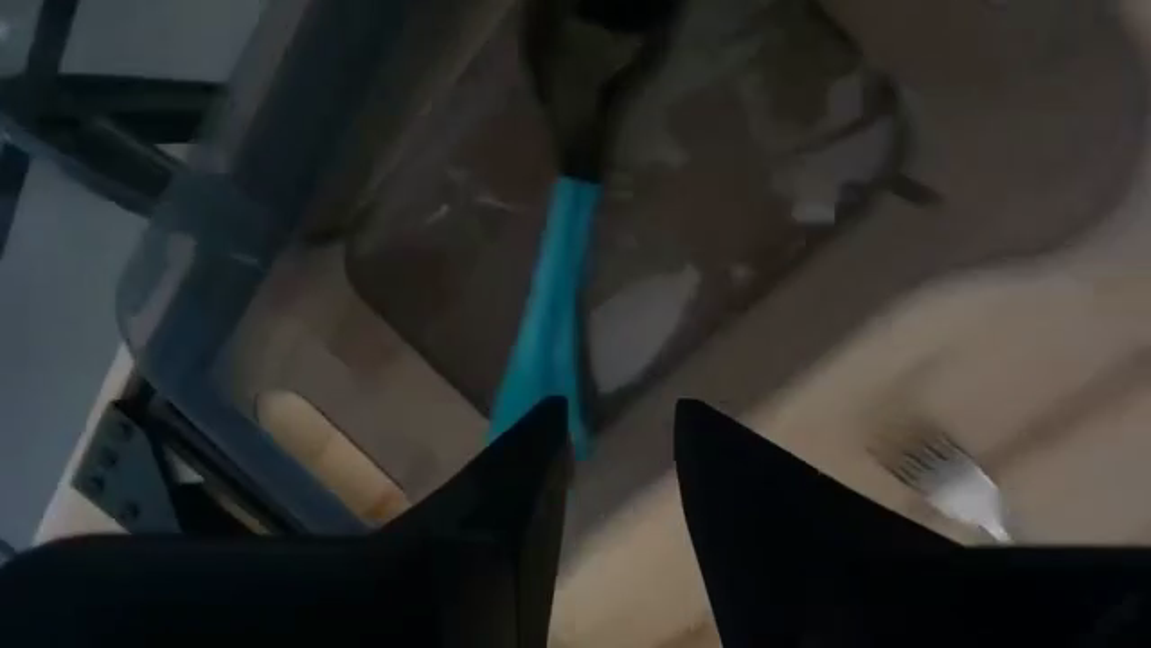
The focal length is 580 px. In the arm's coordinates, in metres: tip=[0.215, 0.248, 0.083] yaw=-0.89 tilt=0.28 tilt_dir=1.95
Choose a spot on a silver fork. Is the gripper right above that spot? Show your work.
Silver fork: at (928, 461)
Spot straight below the gripper: (686, 314)
Error right in the picture ≈ 0.083 m
Error up in the picture ≈ -0.048 m
Picture right, in the arm's axes = (cos(yaw), sin(yaw)) = (cos(-0.89), sin(-0.89)) = (0.629, -0.777)
Picture up, in the arm's axes = (-sin(yaw), cos(yaw)) = (0.777, 0.629)
Move = error right × picture right + error up × picture up = 0.083 × (0.629, -0.777) + (-0.048) × (0.777, 0.629) = (0.015, -0.095) m
Target = tip + move = (0.215, 0.248) + (0.015, -0.095) = (0.230, 0.153) m
Length of the move = √(0.015² + (-0.095)²) = 0.096 m
Lined up (within 0.02 m)? 0.096 ≥ 0.02, so no
